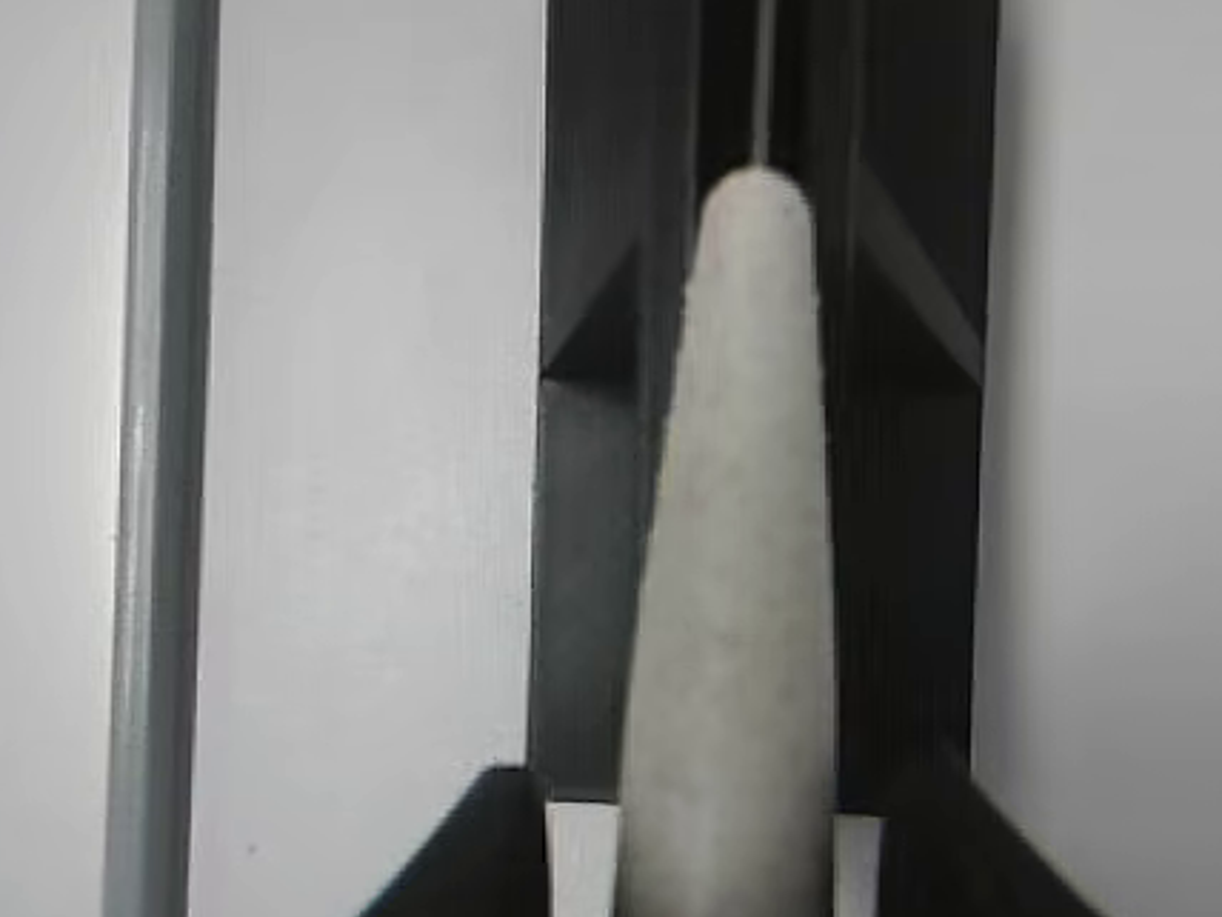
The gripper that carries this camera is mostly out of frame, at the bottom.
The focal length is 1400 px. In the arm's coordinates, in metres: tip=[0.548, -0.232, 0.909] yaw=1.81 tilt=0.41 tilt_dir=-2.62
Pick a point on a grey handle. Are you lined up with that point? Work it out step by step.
Grey handle: pixel (726, 667)
Spot straight below the gripper: (717, 876)
Offset right in the picture: about 0.003 m
Offset up in the picture: about 0.019 m
Picture right, in the arm's axes = (cos(yaw), sin(yaw)) = (cos(1.81), sin(1.81)) = (-0.237, 0.972)
Picture up, in the arm's axes = (-sin(yaw), cos(yaw)) = (-0.972, -0.237)
Move = offset right * picture right + offset up * picture up = 0.003 * (-0.237, 0.972) + 0.019 * (-0.972, -0.237) = (-0.019, -0.002) m
New position = tip + move = (0.548, -0.232) + (-0.019, -0.002) = (0.529, -0.234) m
Length of the move = sqrt((-0.019)^2 + (-0.002)^2) = 0.019 m
Lined up (within 0.02 m)? 0.019 < 0.02, so yes
